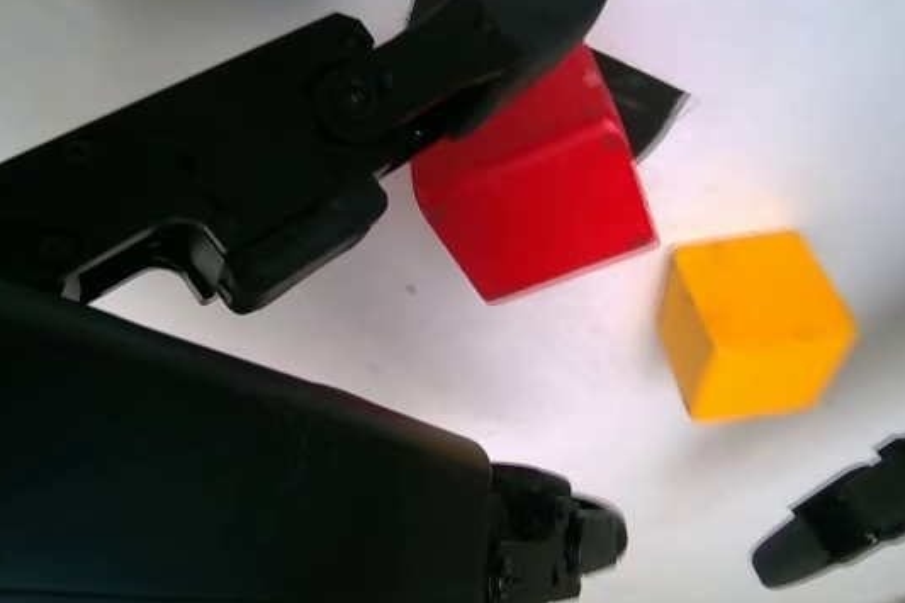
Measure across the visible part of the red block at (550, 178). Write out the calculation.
Physical size ≈ 4.8 cm
Edges: (437, 235), (627, 140)
Size in the image = sqrt((627 - 437)^2 + (235 - 140)^2) = 212 px
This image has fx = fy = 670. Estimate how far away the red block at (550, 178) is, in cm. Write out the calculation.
Distance = focal length * physical size / size in the image = 670 * 4.8 / 212 = 15.2 cm
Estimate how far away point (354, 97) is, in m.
0.087
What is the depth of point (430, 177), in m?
0.153
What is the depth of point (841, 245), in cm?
25.1
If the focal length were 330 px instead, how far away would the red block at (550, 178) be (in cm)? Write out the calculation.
Distance = focal length * physical size / size in the image = 330 * 4.8 / 212 = 7.5 cm
